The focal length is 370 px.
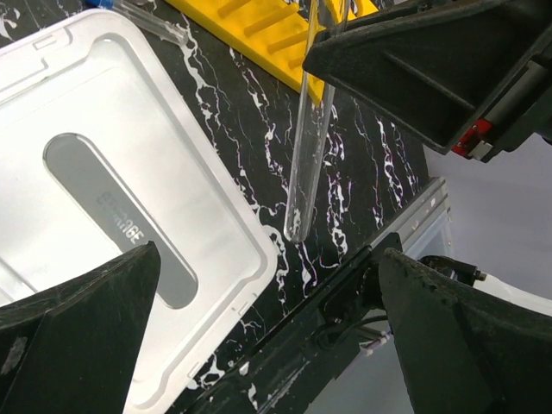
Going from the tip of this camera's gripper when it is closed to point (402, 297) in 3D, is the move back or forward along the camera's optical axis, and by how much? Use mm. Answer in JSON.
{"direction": "back", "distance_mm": 26}

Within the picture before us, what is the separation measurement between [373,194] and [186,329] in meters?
0.34

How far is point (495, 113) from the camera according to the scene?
16.5 centimetres

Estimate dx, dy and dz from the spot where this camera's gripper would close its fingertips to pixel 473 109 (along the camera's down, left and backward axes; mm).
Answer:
(-62, -91, -15)

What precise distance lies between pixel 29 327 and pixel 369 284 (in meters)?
0.49

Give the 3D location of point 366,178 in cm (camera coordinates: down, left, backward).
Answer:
(-4.1, -13.1, -53.9)

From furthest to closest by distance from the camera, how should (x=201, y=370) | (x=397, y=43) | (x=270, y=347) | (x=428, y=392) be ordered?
(x=270, y=347) → (x=201, y=370) → (x=397, y=43) → (x=428, y=392)

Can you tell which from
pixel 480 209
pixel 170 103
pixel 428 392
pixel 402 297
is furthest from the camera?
pixel 480 209

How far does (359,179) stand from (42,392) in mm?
486

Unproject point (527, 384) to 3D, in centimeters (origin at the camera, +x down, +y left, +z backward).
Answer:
(3.1, -4.3, -6.4)

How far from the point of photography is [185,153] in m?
0.33

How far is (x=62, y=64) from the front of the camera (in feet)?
0.84

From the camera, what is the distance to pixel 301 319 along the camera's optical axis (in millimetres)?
453

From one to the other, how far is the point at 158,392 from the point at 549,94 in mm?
334

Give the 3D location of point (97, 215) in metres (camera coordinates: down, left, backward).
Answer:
(0.006, 0.133, -0.275)

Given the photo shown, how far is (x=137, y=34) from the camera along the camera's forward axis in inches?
11.50

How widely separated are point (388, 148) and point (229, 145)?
300 millimetres

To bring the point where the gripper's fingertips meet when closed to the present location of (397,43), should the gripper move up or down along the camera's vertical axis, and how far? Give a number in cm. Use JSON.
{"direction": "up", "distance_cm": 9.1}

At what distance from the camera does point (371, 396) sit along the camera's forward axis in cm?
56.1

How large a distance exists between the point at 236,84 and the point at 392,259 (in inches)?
11.54

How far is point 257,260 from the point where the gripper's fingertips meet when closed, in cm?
24.2

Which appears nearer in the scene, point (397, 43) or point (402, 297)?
point (402, 297)

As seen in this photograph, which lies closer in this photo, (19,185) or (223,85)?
(19,185)

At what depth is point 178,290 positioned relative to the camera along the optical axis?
1.056 feet

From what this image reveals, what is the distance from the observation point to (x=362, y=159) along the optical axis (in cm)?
53.1

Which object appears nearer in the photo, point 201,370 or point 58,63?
point 58,63

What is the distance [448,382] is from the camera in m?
0.09
